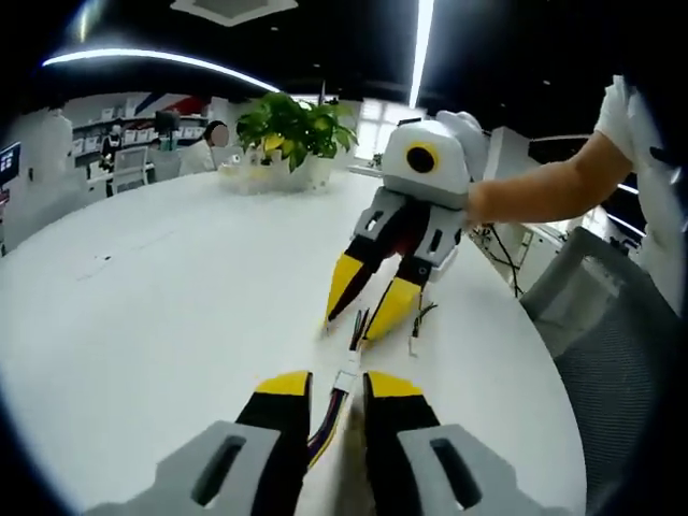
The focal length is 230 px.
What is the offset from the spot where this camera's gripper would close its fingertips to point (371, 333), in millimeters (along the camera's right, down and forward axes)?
(24, -5, 26)

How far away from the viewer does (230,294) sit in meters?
0.198

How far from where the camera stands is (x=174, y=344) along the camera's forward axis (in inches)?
5.12

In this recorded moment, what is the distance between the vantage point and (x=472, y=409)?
0.122 meters

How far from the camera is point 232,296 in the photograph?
0.195 metres

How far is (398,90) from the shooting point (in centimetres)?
377.4

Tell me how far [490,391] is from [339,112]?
2.389ft

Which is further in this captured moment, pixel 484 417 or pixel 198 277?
pixel 198 277

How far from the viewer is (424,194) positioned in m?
0.181

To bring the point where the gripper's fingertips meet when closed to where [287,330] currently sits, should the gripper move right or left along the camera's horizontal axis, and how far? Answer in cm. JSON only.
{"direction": "left", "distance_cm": 4.0}

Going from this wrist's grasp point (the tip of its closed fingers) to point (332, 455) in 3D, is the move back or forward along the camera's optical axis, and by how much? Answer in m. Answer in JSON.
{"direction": "back", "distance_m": 0.033}

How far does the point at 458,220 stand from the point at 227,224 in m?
0.347

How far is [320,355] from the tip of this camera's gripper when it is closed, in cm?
3.8

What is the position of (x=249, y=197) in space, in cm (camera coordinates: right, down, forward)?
(-23.6, -18.1, 53.6)

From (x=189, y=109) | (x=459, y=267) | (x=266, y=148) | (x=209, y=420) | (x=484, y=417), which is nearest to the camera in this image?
(x=209, y=420)

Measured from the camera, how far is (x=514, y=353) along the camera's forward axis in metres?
0.177

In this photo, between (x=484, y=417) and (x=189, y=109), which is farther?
(x=189, y=109)

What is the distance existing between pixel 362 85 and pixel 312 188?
16.564ft

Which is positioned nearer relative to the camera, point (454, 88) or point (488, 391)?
point (488, 391)

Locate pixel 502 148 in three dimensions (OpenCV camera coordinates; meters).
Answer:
(3.409, -2.487, 3.369)

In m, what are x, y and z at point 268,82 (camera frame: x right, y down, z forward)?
(-1.775, -4.526, 3.957)

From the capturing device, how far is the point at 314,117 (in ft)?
1.769

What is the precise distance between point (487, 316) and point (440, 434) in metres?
0.235

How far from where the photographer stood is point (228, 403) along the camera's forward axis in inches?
4.17

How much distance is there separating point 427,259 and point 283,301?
131 millimetres

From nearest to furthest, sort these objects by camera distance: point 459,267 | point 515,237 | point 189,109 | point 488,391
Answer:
1. point 488,391
2. point 459,267
3. point 515,237
4. point 189,109

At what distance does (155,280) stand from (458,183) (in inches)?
12.08
